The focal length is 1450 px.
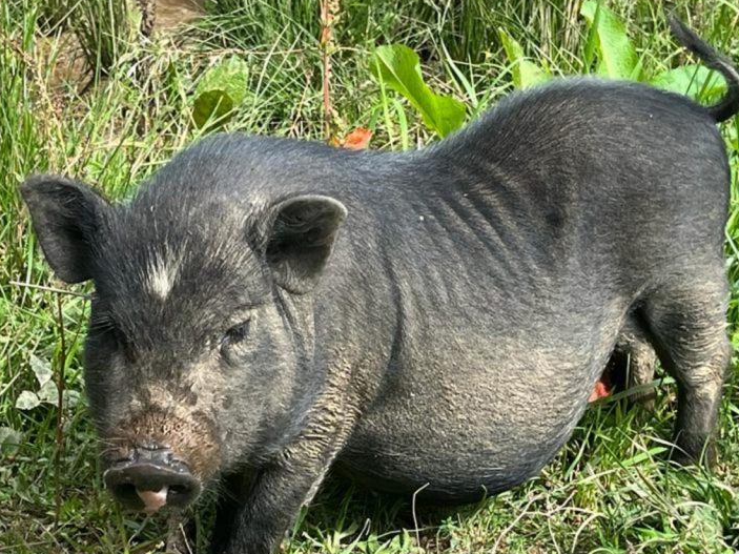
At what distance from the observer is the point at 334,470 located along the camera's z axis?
4151 millimetres

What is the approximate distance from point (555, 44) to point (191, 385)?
9.99 feet

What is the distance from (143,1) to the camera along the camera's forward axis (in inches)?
238

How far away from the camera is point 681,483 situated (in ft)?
13.7

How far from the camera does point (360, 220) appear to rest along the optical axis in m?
3.67

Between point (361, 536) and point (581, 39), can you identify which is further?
point (581, 39)

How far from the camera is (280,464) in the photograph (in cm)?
360

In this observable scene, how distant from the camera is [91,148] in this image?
16.1 feet

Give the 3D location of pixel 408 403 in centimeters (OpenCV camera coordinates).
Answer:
(10, 33, 383)

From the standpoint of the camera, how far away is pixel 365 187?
3.77 metres

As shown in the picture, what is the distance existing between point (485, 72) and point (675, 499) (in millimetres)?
2284

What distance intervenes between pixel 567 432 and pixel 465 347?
461 mm

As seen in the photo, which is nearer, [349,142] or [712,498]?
[712,498]

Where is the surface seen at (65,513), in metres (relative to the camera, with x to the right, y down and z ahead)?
(-0.83, 0.65, 3.96)

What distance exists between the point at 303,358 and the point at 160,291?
425 millimetres

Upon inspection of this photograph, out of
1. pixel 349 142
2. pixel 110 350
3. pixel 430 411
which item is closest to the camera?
pixel 110 350

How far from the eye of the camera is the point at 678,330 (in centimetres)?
416

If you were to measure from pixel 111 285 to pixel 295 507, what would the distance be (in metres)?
0.79

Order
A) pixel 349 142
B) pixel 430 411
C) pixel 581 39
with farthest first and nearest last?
pixel 581 39, pixel 349 142, pixel 430 411

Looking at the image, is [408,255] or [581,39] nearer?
[408,255]

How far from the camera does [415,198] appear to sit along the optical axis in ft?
12.8

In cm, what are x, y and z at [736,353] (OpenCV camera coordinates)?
(115, 24, 457)

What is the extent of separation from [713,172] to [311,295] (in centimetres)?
132
